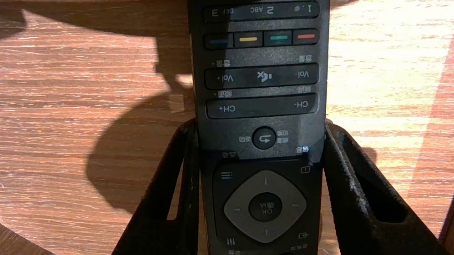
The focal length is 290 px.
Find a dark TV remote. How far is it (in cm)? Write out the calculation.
Position in the image: (259, 27)
Edges: (199, 135), (324, 135)
Span in the image = 324 − 199 = 125 px
Actual span ≈ 3.5 cm
Depth = focal length × actual span ÷ span in the image = 290 × 3.5 ÷ 125 = 8.1 cm
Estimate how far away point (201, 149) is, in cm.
8.4
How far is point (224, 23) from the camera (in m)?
0.076
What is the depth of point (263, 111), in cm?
8.0
